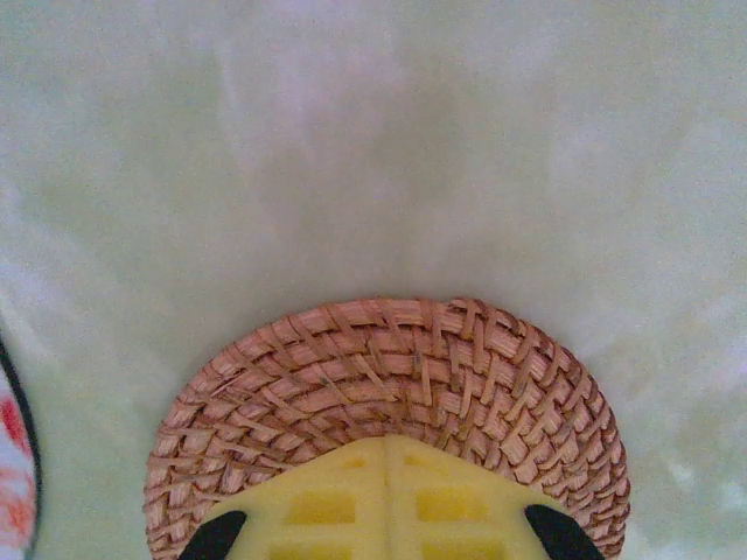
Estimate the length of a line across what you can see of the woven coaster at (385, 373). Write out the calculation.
True size ≈ 9.7 cm
Edge pixels: (159, 428), (618, 428)
Size in pixels = 618 - 159 = 459 px
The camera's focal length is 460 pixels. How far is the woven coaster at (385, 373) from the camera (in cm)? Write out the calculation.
Distance from the camera = focal length · true size / size in pixels = 460 · 9.7 / 459 = 9.7 cm
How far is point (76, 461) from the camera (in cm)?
9.9
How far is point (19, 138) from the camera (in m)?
0.08
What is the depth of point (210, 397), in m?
0.09
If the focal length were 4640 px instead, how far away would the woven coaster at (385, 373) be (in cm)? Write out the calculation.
Distance from the camera = focal length · true size / size in pixels = 4640 · 9.7 / 459 = 98.1 cm
